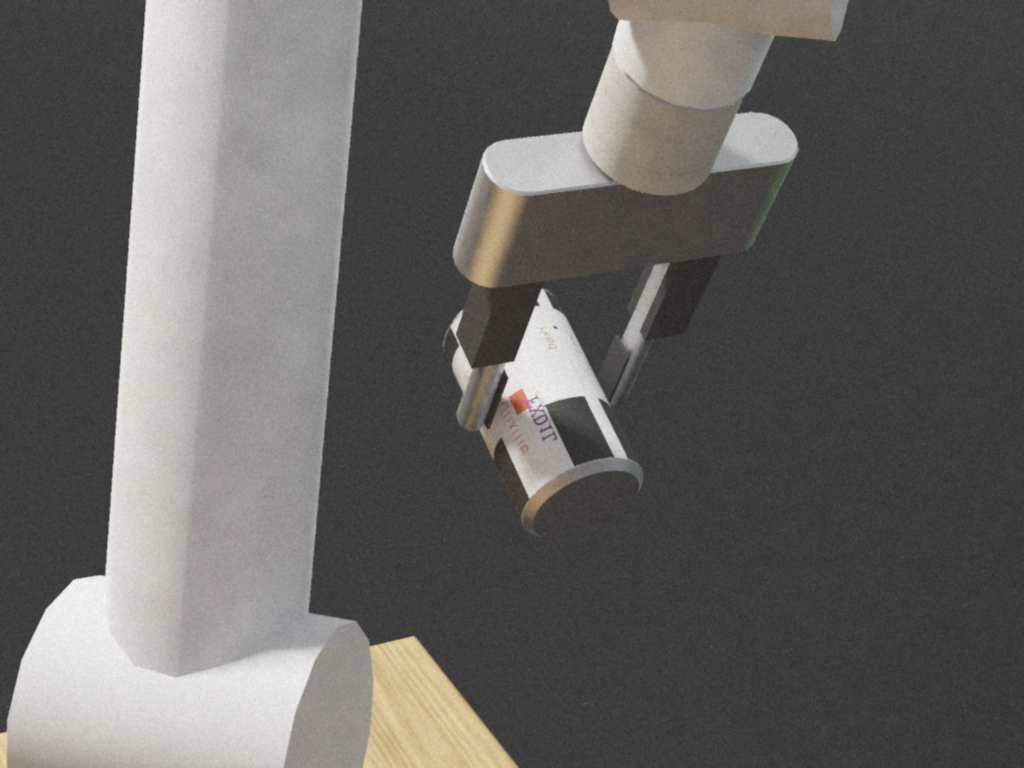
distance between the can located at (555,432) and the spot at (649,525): 1421 mm
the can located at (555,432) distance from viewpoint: 970 mm
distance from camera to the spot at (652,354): 2833 mm
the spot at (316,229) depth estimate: 573 mm
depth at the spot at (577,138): 867 mm
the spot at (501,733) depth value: 1981 mm
